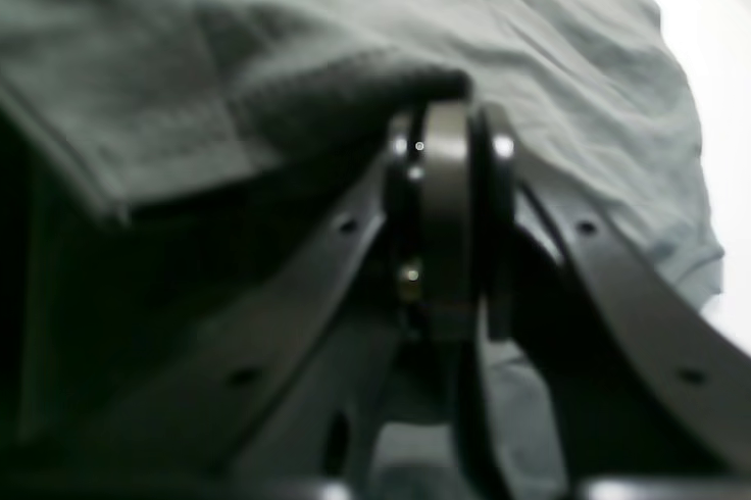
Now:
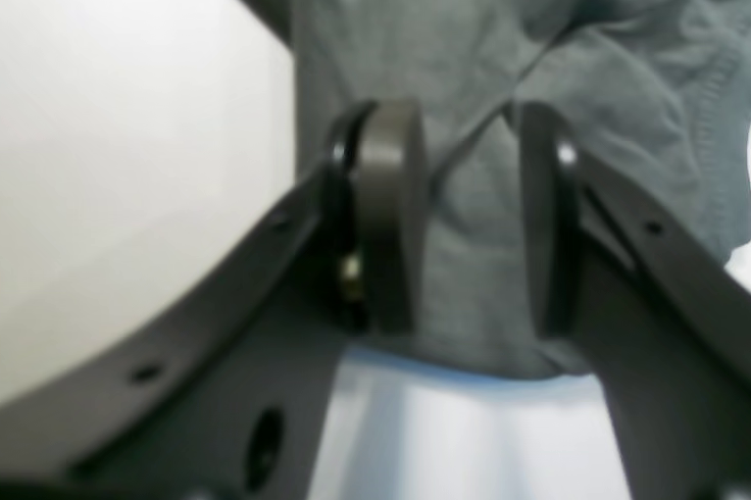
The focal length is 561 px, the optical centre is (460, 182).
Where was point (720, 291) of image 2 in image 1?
on the gripper
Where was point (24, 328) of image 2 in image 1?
out of view
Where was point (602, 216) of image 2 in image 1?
on the gripper
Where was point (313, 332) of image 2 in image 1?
on the gripper
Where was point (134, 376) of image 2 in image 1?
on the gripper
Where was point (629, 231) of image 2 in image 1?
on the gripper
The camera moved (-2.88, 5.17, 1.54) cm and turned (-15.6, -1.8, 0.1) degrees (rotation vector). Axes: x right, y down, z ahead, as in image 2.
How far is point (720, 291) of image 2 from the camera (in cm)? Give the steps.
In image 1: it moves with the camera, so can't triangulate
Estimated depth ~ 6.7 cm
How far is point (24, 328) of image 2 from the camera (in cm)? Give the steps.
In image 1: out of view, so can't triangulate
Estimated depth ~ 10.5 cm
